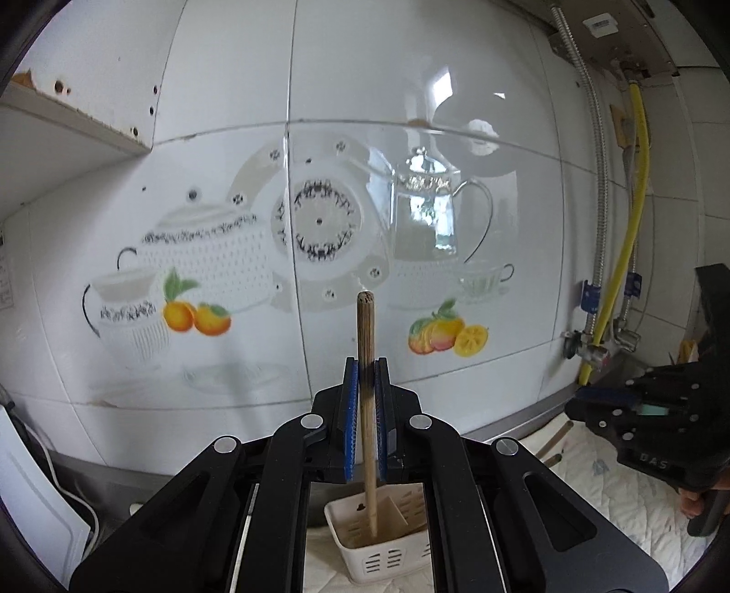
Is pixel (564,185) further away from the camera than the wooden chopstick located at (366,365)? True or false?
true

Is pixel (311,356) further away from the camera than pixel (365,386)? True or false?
true

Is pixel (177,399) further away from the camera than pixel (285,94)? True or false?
true

